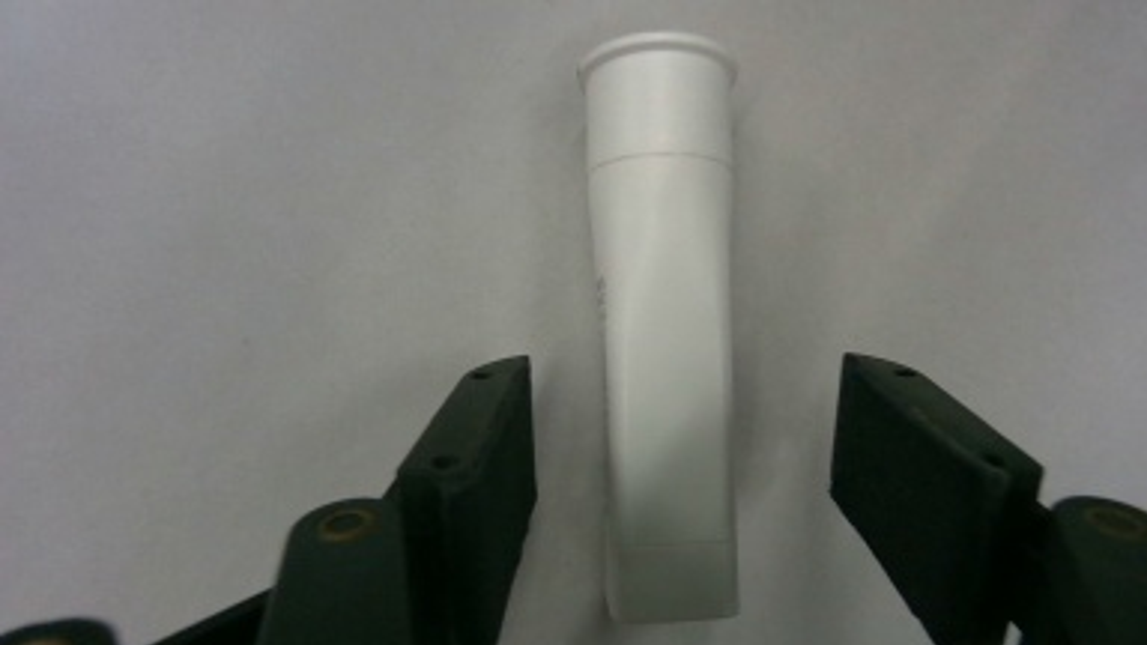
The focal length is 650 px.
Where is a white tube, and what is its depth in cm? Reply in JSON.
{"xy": [664, 374], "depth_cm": 9.7}
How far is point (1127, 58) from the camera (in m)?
0.134
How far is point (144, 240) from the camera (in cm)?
11.1
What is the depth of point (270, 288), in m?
0.113
